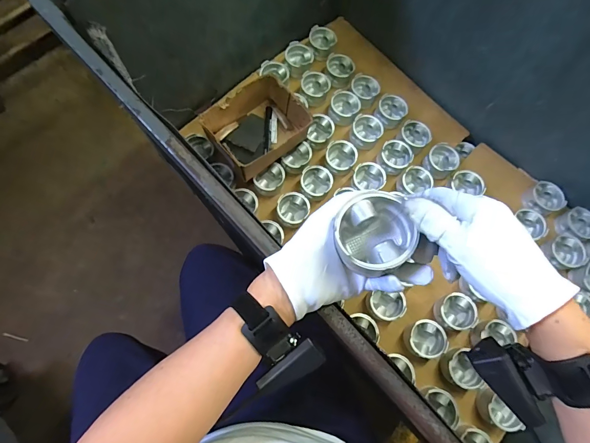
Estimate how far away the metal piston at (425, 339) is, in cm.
71.1
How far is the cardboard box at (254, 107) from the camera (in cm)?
78.7
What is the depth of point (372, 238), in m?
0.304
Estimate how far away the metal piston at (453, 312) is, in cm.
73.2
